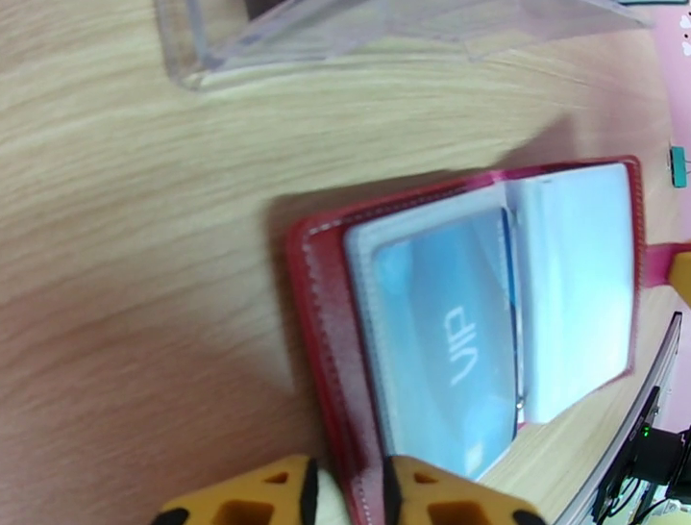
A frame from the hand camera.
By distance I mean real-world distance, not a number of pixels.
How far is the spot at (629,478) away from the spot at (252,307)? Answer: 47.7cm
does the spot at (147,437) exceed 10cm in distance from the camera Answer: no
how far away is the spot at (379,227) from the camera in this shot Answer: 8.4cm
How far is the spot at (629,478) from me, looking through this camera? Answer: 31.5cm
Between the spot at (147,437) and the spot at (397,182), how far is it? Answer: 8.4cm
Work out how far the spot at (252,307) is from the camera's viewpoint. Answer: 8.2cm
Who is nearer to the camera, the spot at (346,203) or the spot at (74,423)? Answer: the spot at (74,423)
